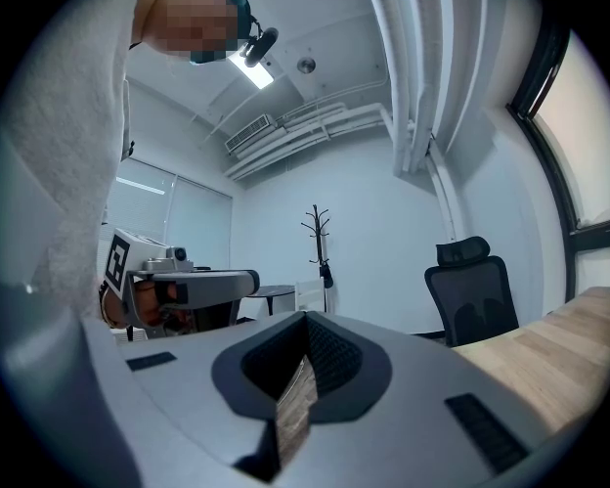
distance camera to the spot at pixel (316, 133): 1.76 m.
depth order the spot at pixel (255, 244) vs the spot at pixel (273, 288) - farther: The spot at pixel (255, 244).
the spot at pixel (263, 240)-the spot at pixel (269, 128) closer to camera: The spot at pixel (269, 128).
camera depth of the spot at pixel (411, 132): 1.09 m.
